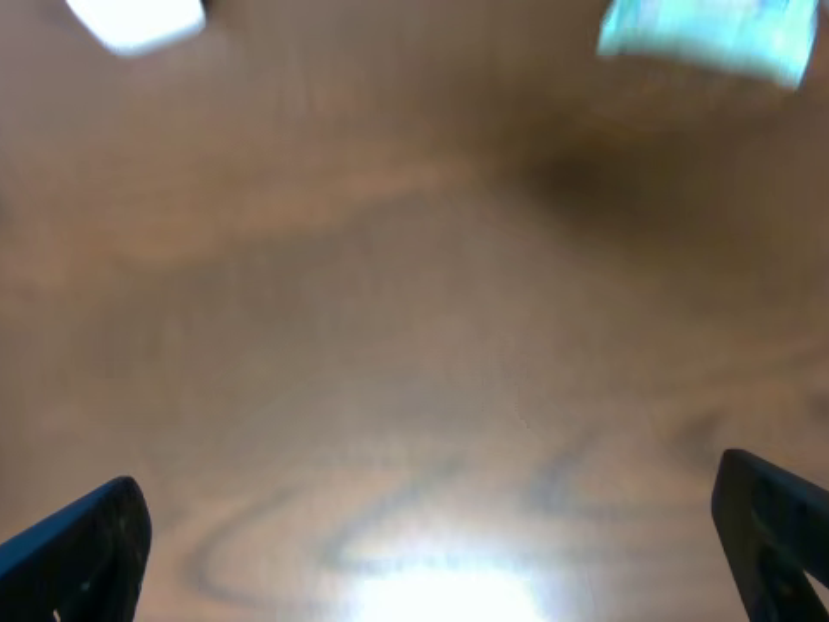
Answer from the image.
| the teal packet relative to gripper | Right by 19.3 centimeters / up by 8.2 centimeters / forward by 30.5 centimeters |
